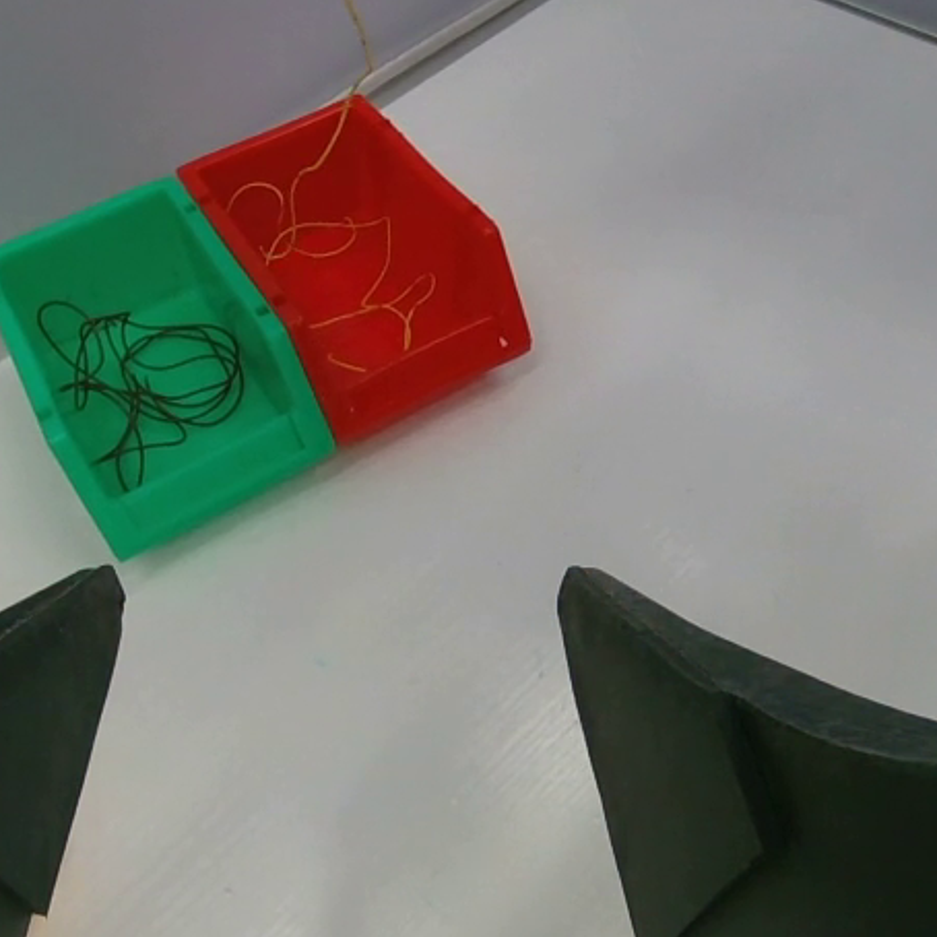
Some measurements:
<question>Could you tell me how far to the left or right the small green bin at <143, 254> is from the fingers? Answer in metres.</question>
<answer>0.125 m to the left.</answer>
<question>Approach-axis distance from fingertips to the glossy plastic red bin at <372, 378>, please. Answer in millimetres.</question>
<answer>220 mm.</answer>
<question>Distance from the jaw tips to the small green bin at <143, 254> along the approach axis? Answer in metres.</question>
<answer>0.320 m.</answer>
